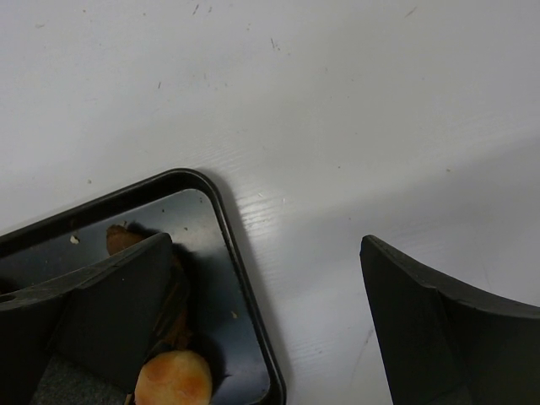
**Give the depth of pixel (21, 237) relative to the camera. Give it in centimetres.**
31.6 cm.

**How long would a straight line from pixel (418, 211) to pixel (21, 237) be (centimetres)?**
37.0 cm.

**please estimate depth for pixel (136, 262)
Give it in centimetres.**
11.3 cm.

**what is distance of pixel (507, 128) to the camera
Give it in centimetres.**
27.2 cm.

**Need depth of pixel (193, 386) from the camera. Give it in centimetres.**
27.2 cm.

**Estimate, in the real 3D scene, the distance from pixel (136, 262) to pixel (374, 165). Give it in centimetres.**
22.5 cm.

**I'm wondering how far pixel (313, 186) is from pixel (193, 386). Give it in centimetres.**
19.7 cm.

